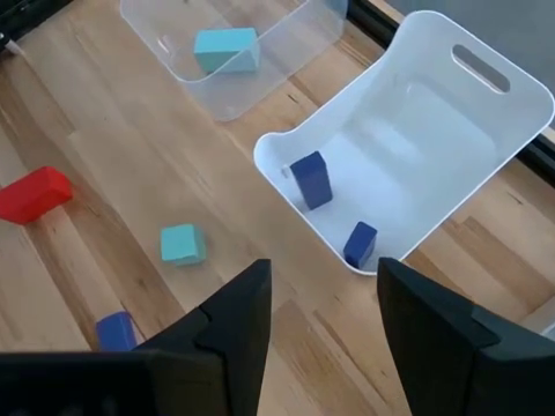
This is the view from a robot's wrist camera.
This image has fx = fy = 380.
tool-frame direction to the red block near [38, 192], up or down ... down
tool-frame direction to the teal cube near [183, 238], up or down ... down
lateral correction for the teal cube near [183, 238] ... 11 centimetres left
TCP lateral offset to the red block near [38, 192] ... 26 centimetres left
